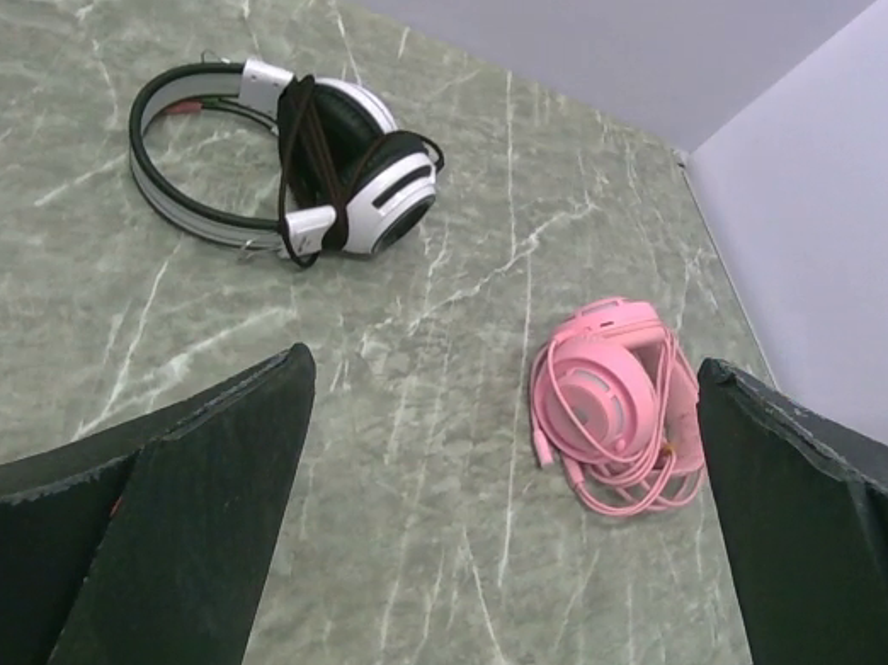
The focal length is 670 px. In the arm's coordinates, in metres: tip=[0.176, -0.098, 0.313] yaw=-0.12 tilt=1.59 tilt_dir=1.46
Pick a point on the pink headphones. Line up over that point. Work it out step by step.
Pink headphones: at (614, 388)
Spot straight below the gripper: (141, 630)
Error right in the picture: about 0.250 m
Error up in the picture: about 0.194 m
Picture right, in the arm's axes = (cos(yaw), sin(yaw)) = (cos(-0.12), sin(-0.12)) = (0.993, -0.120)
Picture up, in the arm's axes = (-sin(yaw), cos(yaw)) = (0.120, 0.993)
Move = error right * picture right + error up * picture up = 0.250 * (0.993, -0.120) + 0.194 * (0.120, 0.993) = (0.272, 0.163) m
Goal = tip + move = (0.176, -0.098) + (0.272, 0.163) = (0.448, 0.065) m
Distance to move = sqrt(0.272^2 + 0.163^2) = 0.317 m
Lined up before the move (within 0.02 m)? 0.317 >= 0.02, so no
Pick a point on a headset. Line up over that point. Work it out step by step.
Headset: at (358, 174)
Spot straight below the gripper: (141, 630)
Error right in the picture: about 0.018 m
Error up in the picture: about 0.283 m
Picture right, in the arm's axes = (cos(yaw), sin(yaw)) = (cos(-0.12), sin(-0.12)) = (0.993, -0.120)
Picture up, in the arm's axes = (-sin(yaw), cos(yaw)) = (0.120, 0.993)
Move = error right * picture right + error up * picture up = 0.018 * (0.993, -0.120) + 0.283 * (0.120, 0.993) = (0.052, 0.279) m
Goal = tip + move = (0.176, -0.098) + (0.052, 0.279) = (0.228, 0.181) m
Distance to move = sqrt(0.052^2 + 0.279^2) = 0.284 m
Lined up before the move (within 0.02 m)? 0.284 >= 0.02, so no
